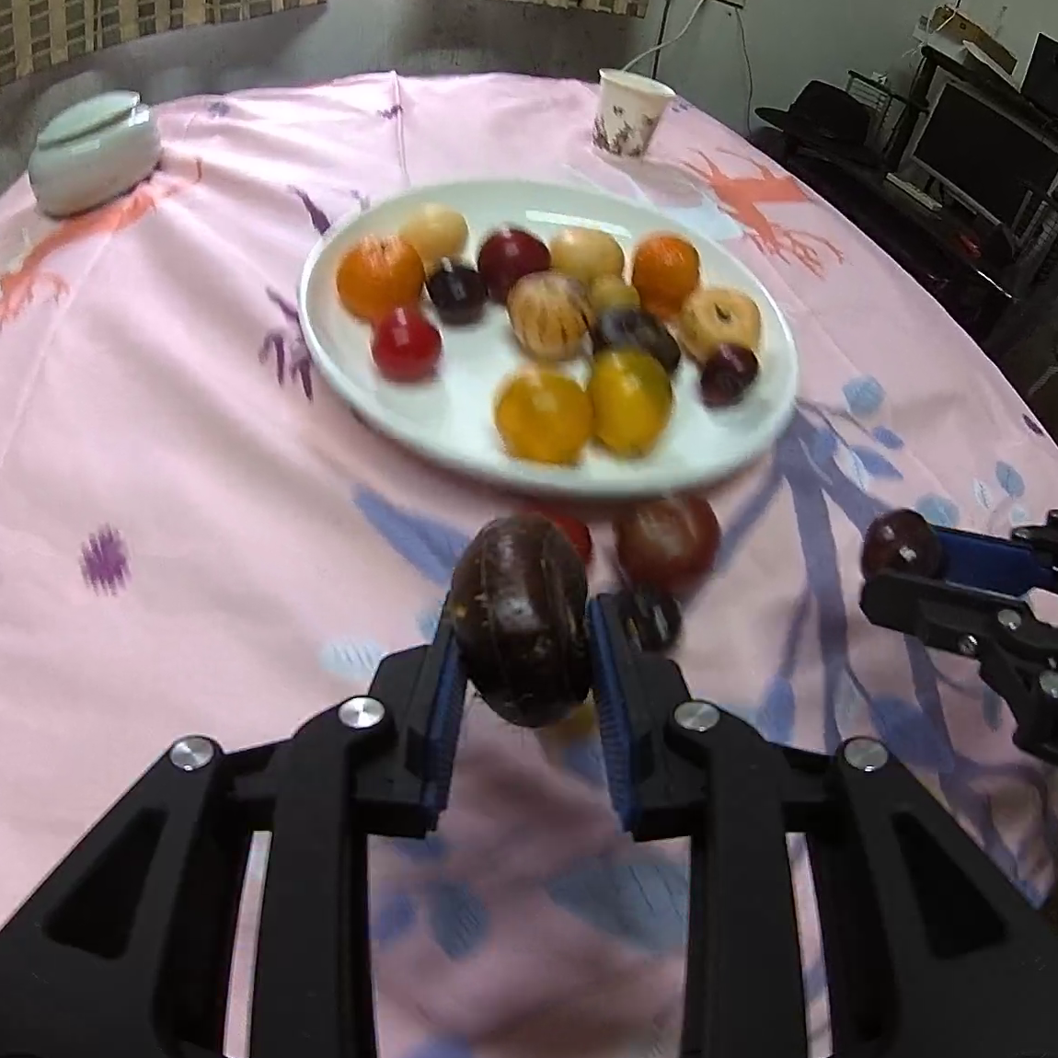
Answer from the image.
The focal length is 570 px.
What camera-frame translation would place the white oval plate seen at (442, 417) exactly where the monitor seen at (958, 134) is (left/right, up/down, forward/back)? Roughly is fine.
116 centimeters to the right, 84 centimeters up and 72 centimeters forward
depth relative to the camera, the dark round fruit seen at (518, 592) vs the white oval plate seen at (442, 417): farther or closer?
closer
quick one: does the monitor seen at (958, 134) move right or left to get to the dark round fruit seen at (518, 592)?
left
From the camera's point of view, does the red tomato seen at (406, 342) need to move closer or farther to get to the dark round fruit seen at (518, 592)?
closer
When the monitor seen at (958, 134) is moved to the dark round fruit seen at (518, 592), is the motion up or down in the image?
down
